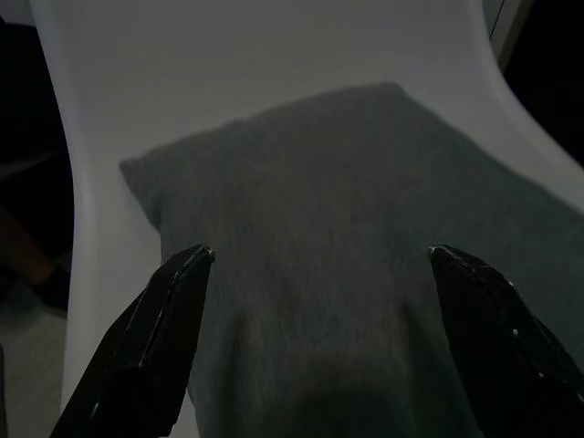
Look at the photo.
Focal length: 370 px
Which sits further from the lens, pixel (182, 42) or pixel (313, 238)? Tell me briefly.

pixel (182, 42)

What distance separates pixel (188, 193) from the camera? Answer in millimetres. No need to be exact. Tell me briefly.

I'd estimate 262 millimeters.

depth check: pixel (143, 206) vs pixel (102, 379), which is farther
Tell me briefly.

That would be pixel (143, 206).

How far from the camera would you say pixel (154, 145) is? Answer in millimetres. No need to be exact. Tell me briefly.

Estimated at 343 millimeters.

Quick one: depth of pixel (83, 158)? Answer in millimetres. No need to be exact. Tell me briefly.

Estimated at 341 millimeters.

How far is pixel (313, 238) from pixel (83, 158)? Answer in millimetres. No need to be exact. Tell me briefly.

approx 247 millimeters

